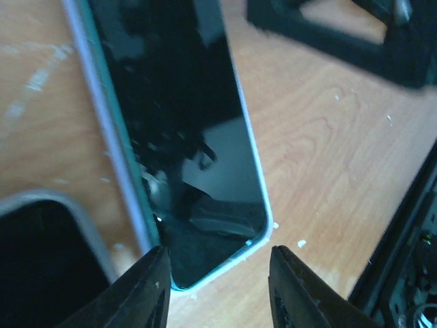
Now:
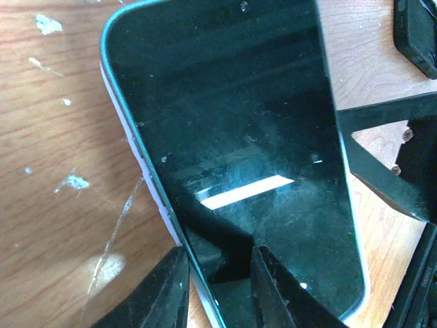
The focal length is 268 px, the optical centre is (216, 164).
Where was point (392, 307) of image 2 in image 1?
[369, 261]
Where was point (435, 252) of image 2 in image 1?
[422, 211]
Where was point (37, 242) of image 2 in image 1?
out of view
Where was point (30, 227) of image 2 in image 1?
out of view
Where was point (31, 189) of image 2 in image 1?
out of view
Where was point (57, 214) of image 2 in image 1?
out of view
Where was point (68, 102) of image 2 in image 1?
out of view
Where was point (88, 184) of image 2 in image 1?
out of view
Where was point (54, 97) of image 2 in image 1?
out of view
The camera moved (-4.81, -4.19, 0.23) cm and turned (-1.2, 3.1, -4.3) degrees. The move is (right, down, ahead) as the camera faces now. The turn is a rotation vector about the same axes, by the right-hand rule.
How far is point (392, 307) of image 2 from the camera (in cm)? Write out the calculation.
Match in image 1: (369, 261)
Lens distortion: small
Without the rotation = (369, 261) rotated by (1.2, -3.1, 4.3) degrees = (342, 262)
Shift in x = 342 - 392 = -50 px
Pixels from centre = 342 - 216 = 126 px
Depth = (focal length * move right - pixels from centre * move ahead) / shift = (268 * (-4.81) - 126 * 0.23) / (-50) = (-1289.08 - 28.98) / (-50) = -1318.06 / (-50) = 26.4 cm
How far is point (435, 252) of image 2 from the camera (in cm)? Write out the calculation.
Match in image 1: (422, 211)
Lens distortion: small
Without the rotation = (422, 211) rotated by (1.2, -3.1, 4.3) degrees = (395, 218)
Shift in x = 395 - 435 = -40 px
Pixels from centre = 395 - 216 = 179 px
Depth = (focal length * move right - pixels from centre * move ahead) / shift = (268 * (-4.81) - 179 * 0.23) / (-40) = (-1289.08 - 41.17) / (-40) = -1330.25 / (-40) = 33.3 cm
